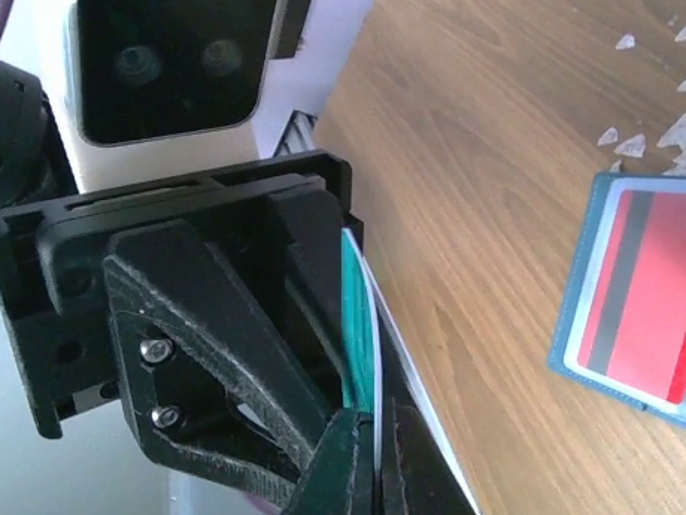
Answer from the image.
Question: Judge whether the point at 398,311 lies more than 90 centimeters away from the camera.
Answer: no

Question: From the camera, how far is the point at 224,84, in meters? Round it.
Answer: 0.14 meters

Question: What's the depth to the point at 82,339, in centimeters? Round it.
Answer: 15 centimeters

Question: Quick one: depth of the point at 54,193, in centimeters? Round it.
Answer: 20 centimeters

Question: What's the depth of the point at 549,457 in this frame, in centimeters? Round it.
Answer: 29 centimeters

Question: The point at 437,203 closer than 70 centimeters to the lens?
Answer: yes

